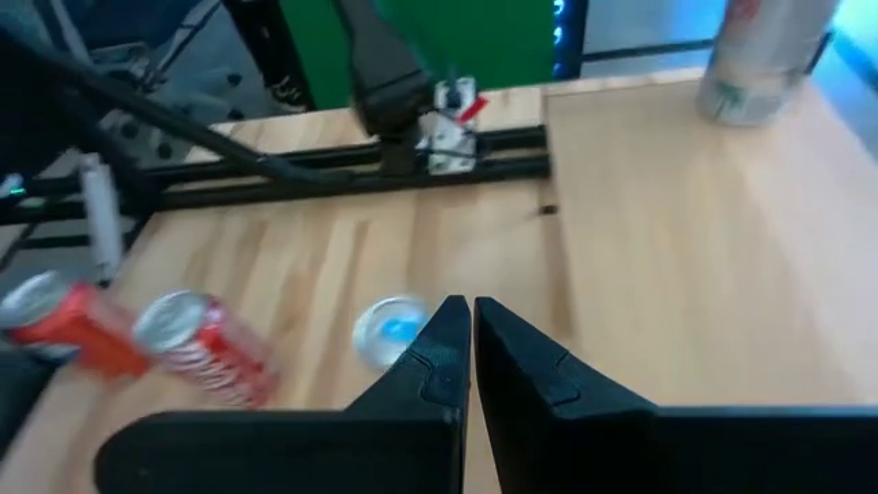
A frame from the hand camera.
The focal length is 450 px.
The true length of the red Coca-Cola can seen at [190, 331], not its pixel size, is 13 cm.
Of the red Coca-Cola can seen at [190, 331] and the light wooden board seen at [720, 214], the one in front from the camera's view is the light wooden board.
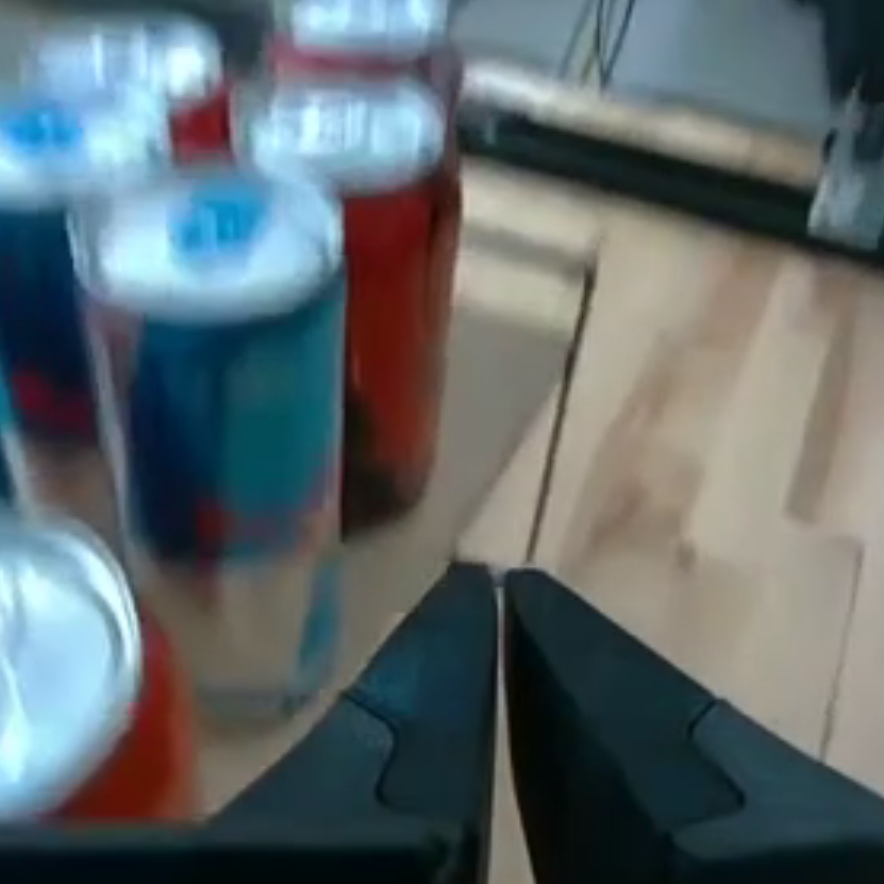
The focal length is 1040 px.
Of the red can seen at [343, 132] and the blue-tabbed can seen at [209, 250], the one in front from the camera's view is the blue-tabbed can.
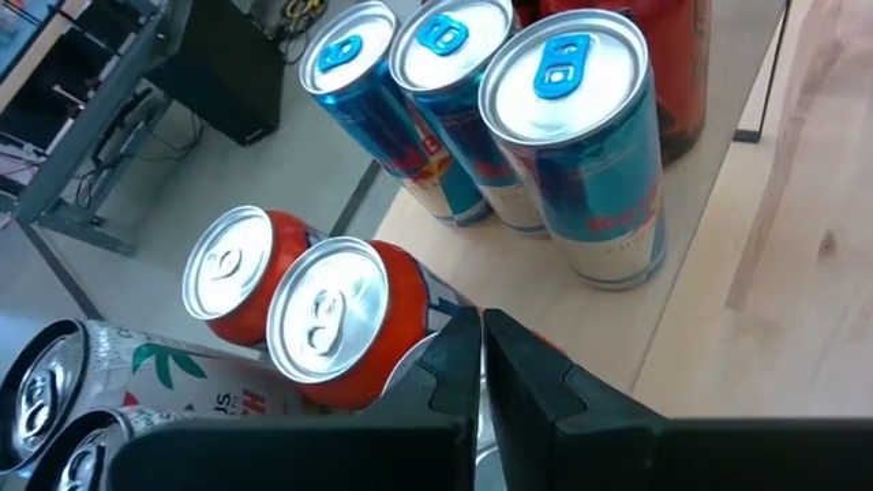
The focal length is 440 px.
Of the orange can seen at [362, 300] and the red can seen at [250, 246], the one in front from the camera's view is the orange can.
